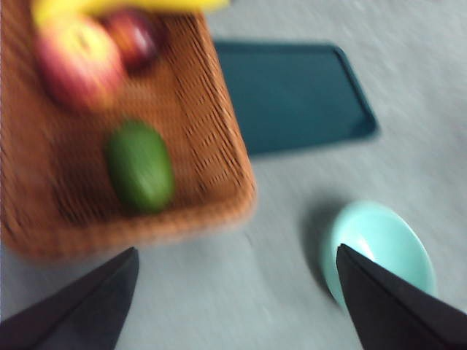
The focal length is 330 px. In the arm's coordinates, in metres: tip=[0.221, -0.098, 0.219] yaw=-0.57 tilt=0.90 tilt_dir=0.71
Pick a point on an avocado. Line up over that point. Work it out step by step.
Avocado: at (139, 165)
Spot straight below the gripper: (163, 312)
Gap right in the image ≈ -0.039 m
Gap up in the image ≈ 0.103 m
Image right, in the arm's axes = (cos(yaw), sin(yaw)) = (cos(-0.57), sin(-0.57)) = (0.842, -0.540)
Image up, in the arm's axes = (-sin(yaw), cos(yaw)) = (0.540, 0.842)
Move = gap right * image right + gap up * image up = -0.039 * (0.842, -0.540) + 0.103 * (0.540, 0.842) = (0.023, 0.108) m
New position = tip + move = (0.221, -0.098) + (0.023, 0.108) = (0.244, 0.010) m
Distance to move = sqrt(0.023^2 + 0.108^2) = 0.110 m
Lined up to begin with (within 0.02 m)? 0.110 >= 0.02, so no
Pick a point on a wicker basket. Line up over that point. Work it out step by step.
Wicker basket: at (218, 145)
Spot straight below the gripper: (163, 312)
Gap right in the image ≈ 0.030 m
Gap up in the image ≈ 0.145 m
Image right, in the arm's axes = (cos(yaw), sin(yaw)) = (cos(-0.57), sin(-0.57)) = (0.842, -0.540)
Image up, in the arm's axes = (-sin(yaw), cos(yaw)) = (0.540, 0.842)
Move = gap right * image right + gap up * image up = 0.030 * (0.842, -0.540) + 0.145 * (0.540, 0.842) = (0.104, 0.106) m
New position = tip + move = (0.221, -0.098) + (0.104, 0.106) = (0.325, 0.008) m
Distance to move = sqrt(0.104^2 + 0.106^2) = 0.148 m
Lined up to begin with (within 0.02 m)? 0.148 >= 0.02, so no
